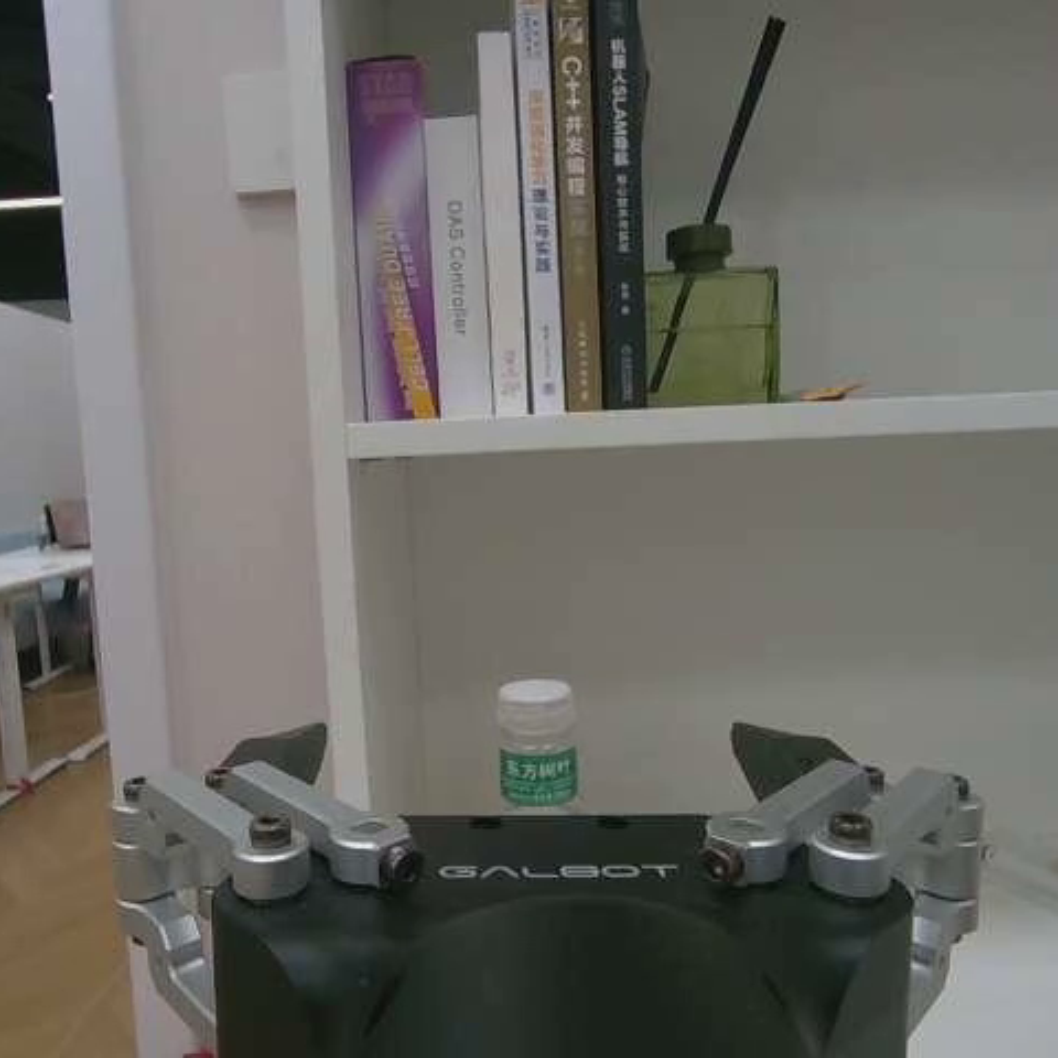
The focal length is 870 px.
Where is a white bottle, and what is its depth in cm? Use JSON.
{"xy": [536, 746], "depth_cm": 44.3}
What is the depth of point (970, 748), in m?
0.69
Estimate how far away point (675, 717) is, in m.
0.69
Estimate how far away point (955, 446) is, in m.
0.66
